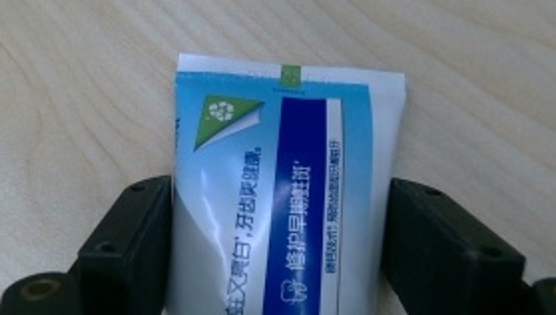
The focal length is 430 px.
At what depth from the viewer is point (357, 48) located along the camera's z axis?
0.410ft

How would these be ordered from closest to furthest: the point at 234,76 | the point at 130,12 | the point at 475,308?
1. the point at 475,308
2. the point at 234,76
3. the point at 130,12

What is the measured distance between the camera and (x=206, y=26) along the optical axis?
122 mm

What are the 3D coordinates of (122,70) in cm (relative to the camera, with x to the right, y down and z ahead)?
(-4.3, -2.4, 11.6)

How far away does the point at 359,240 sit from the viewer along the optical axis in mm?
83

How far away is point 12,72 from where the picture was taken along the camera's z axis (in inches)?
4.44

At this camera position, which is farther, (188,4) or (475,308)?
(188,4)

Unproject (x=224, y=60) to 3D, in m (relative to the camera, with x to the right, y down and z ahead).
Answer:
(-0.015, -0.026, 0.118)

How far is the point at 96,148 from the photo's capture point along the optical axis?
0.110m

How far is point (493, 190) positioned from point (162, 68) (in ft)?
0.307

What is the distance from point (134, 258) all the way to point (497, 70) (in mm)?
111

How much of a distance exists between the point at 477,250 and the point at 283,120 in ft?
0.155

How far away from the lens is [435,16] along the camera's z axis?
13.0 cm

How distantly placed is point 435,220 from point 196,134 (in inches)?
1.83

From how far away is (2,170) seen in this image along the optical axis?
10.5 cm

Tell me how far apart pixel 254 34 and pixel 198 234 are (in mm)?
66

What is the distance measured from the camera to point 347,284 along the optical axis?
0.081 meters

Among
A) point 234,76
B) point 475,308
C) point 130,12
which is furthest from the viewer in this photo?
point 130,12

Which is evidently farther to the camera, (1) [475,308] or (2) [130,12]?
(2) [130,12]

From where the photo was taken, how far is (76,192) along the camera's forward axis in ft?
0.348

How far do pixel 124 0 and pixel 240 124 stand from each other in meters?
0.064

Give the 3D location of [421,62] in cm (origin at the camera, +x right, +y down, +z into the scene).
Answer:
(3.9, -2.6, 12.6)
